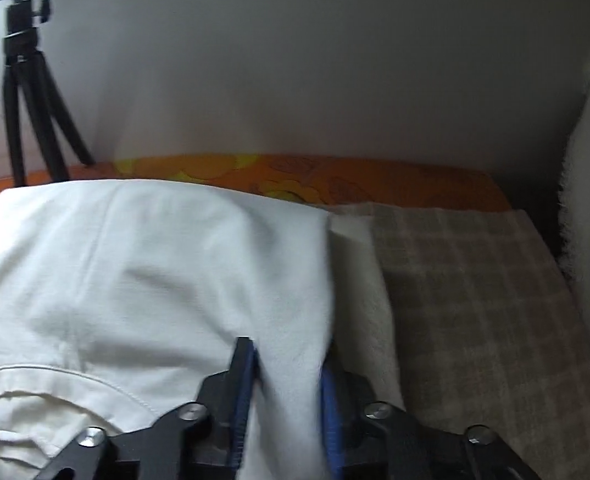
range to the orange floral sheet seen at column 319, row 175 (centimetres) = 33.8
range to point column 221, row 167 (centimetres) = 33.2
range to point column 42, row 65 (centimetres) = 17.8
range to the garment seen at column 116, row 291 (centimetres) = 14.4
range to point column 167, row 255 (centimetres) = 15.8
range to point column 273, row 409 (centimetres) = 11.2
